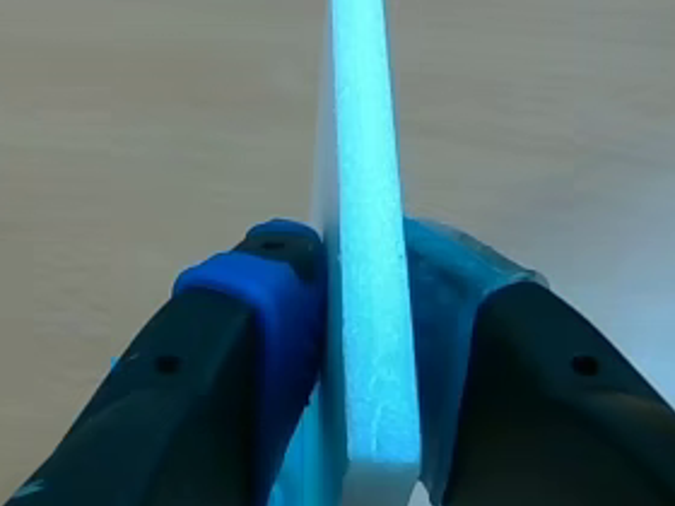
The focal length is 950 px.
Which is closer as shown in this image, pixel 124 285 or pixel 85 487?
pixel 85 487

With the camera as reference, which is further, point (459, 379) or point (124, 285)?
point (124, 285)

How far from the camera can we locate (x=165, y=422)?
79 mm

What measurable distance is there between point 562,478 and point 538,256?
13.6 centimetres

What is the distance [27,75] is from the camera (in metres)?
0.224

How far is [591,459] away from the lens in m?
0.080

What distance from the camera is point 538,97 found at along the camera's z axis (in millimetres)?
241

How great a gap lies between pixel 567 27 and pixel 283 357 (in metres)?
0.181

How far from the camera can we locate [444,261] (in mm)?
106

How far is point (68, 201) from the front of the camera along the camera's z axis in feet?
0.678

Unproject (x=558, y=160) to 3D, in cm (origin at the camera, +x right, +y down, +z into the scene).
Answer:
(5.3, -2.2, 23.1)

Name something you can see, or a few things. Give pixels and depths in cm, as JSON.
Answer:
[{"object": "card", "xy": [365, 155], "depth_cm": 9.7}]

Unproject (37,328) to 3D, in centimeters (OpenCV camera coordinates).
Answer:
(-6.1, 1.5, 19.1)

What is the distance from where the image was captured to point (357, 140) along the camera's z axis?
0.322 feet

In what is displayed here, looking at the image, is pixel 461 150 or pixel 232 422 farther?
pixel 461 150

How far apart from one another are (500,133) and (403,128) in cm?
2.4

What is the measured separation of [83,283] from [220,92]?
2.39 inches

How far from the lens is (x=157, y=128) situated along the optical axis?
0.723 feet
